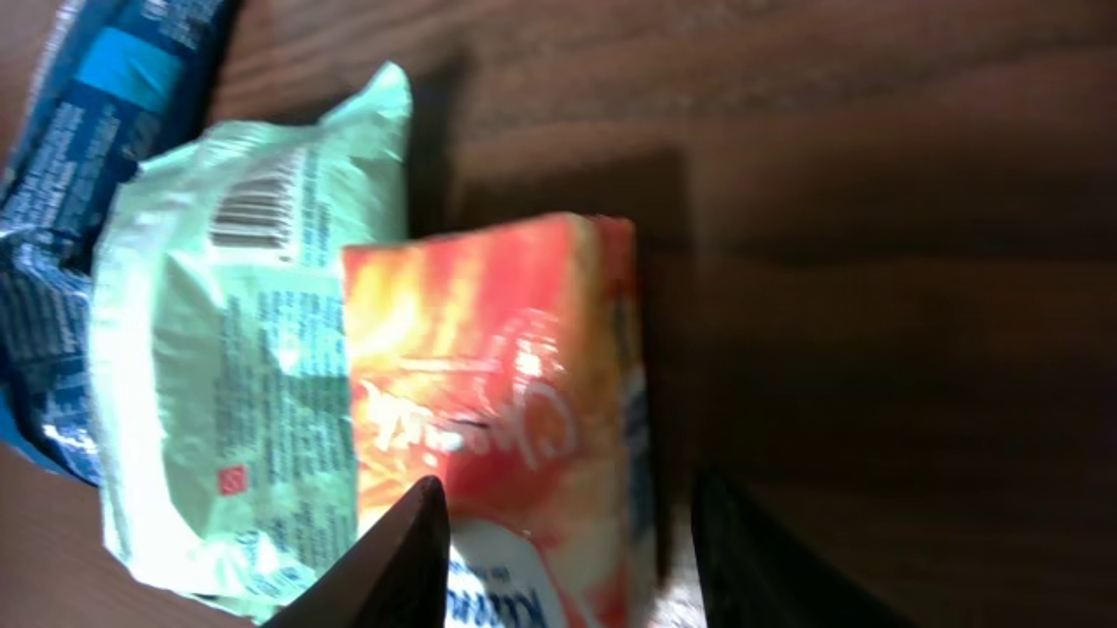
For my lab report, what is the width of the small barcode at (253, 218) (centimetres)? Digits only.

1.4

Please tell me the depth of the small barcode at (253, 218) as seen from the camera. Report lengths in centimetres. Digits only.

10.6

